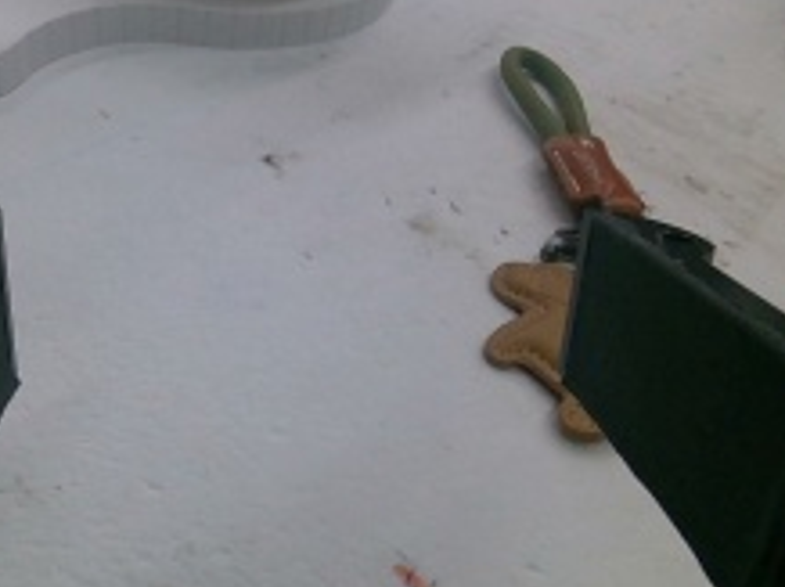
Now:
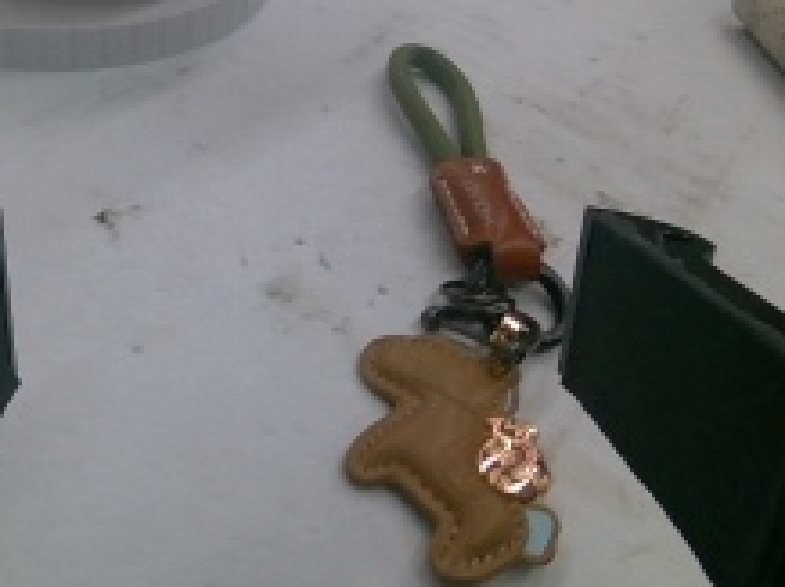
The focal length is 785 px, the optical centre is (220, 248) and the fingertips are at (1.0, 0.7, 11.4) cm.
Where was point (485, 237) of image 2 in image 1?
[596, 192]
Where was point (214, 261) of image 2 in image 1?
[363, 198]
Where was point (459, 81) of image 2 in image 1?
[562, 79]
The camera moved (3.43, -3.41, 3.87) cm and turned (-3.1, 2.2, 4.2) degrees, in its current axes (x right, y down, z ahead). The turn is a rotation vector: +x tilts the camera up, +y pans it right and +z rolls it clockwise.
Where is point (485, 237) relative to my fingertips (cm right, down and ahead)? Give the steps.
In image 1: (596, 192)
Lens distortion: small
With the camera's turn undone = (596, 192) rotated by (3.1, -2.2, -4.2) degrees = (555, 124)
Parallax in y = 124 - 237 = -113 px
Pixels from centre = 124 - 248 = -124 px
Depth = (focal length · move down - pixels from centre · move ahead) / parallax = (785 · (-3.41) - (-124) · 3.87) / (-113) = (-2676.85 - (-479.88)) / (-113) = -2196.97 / (-113) = 19.4 cm
Right of the camera = (x - centre x) · depth / focal length = (485 - 220) · 19.4 / 785 = 6.5 cm
Down from the camera = (y - centre y) · depth / focal length = (237 - 248) · 19.4 / 785 = -0.3 cm
From the fingertips = (right, down, depth) - fingertips = (6.5, -0.3, 19.4) - (1.0, 0.7, 11.4) = (5.5, -1.0, 8.0) cm
Between the fingers? no
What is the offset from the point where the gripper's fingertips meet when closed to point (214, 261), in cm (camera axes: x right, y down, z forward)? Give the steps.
In image 1: (363, 198)
Lens distortion: small
With the camera's turn undone = (363, 198) rotated by (3.1, -2.2, -4.2) degrees = (327, 146)
Parallax in y = 146 - 261 = -115 px
Pixels from centre = 146 - 248 = -102 px
Depth = (focal length · move down - pixels from centre · move ahead) / parallax = (785 · (-3.41) - (-102) · 3.87) / (-115) = (-2676.85 - (-394.74)) / (-115) = -2282.11 / (-115) = 19.8 cm
Right of the camera = (x - centre x) · depth / focal length = (214 - 220) · 19.8 / 785 = -0.2 cm
Down from the camera = (y - centre y) · depth / focal length = (261 - 248) · 19.8 / 785 = 0.3 cm
From the fingertips = (right, down, depth) - fingertips = (-0.2, 0.3, 19.8) - (1.0, 0.7, 11.4) = (-1.2, -0.4, 8.4) cm
Between the fingers? no
